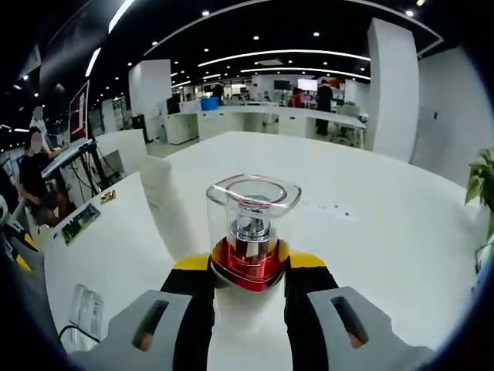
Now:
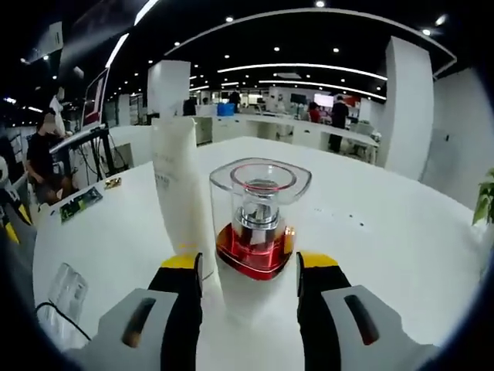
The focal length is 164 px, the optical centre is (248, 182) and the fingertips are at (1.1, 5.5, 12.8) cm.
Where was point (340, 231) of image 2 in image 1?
[328, 223]
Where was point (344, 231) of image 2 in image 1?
[332, 223]
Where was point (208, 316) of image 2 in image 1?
[217, 320]
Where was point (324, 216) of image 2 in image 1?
[311, 210]
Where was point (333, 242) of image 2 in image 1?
[322, 234]
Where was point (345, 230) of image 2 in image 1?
[333, 222]
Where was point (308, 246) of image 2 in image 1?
[296, 245]
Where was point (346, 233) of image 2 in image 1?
[335, 224]
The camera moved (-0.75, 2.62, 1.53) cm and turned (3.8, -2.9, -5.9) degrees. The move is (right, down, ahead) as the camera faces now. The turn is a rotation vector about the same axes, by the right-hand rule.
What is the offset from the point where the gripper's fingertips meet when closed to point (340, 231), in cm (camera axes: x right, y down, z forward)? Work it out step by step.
Match in image 1: (328, 223)
Lens distortion: too large to triangulate
Depth by eye ~ 27.3 cm
Right of the camera ~ 18.1 cm
Down from the camera ~ 9.6 cm
Offset = (right, down, depth) - fingertips = (18.1, 9.6, 27.3) - (1.1, 5.5, 12.8) = (17.0, 4.1, 14.5) cm
Between the fingers? no
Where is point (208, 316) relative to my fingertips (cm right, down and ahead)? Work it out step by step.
Match in image 1: (217, 320)
Lens distortion: too large to triangulate
Depth by eye ~ 13.5 cm
Right of the camera ~ -4.5 cm
Down from the camera ~ 15.2 cm
Offset = (right, down, depth) - fingertips = (-4.5, 15.2, 13.5) - (1.1, 5.5, 12.8) = (-5.6, 9.7, 0.7) cm
Between the fingers? no
